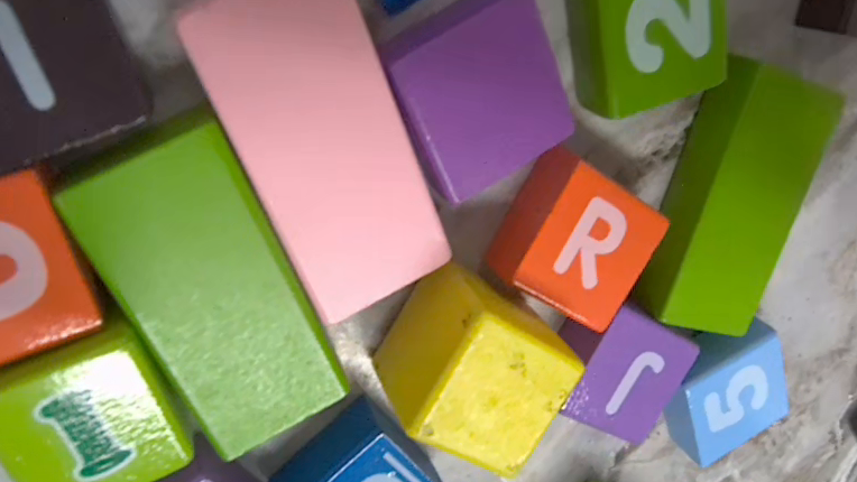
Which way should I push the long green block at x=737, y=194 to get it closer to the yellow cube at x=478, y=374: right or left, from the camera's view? left
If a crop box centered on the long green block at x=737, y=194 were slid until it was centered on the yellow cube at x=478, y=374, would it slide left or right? left
